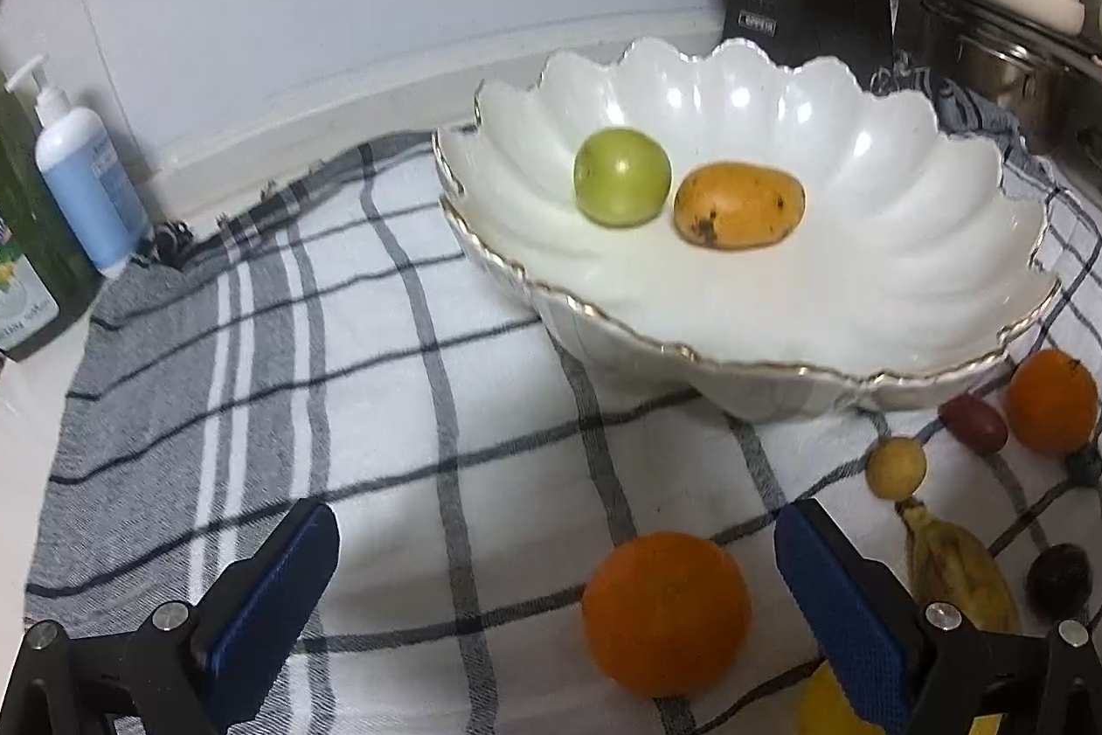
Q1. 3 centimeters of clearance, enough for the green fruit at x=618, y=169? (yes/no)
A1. no

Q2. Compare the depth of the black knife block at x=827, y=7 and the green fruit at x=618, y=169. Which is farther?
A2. Comparing how far the black knife block at x=827, y=7 and the green fruit at x=618, y=169 are from the camera, the farther is the black knife block.

